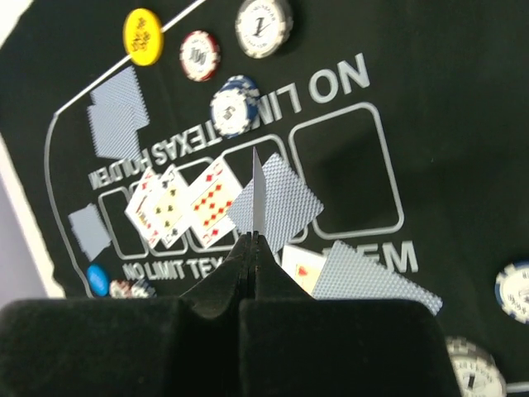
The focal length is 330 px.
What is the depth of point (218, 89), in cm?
28.5
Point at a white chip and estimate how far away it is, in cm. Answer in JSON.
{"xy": [199, 49], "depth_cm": 27.7}
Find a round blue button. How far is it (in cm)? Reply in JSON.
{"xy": [97, 279], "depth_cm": 50.2}
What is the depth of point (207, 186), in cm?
32.3
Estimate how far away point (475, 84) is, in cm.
18.5
